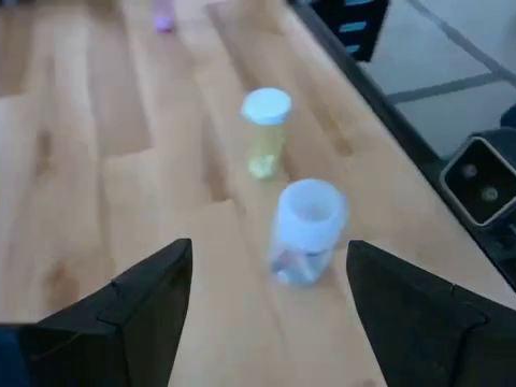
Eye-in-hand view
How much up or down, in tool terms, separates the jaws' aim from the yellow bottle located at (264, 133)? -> 19 millimetres up.
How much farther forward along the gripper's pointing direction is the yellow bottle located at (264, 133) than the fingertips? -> ~117 millimetres.
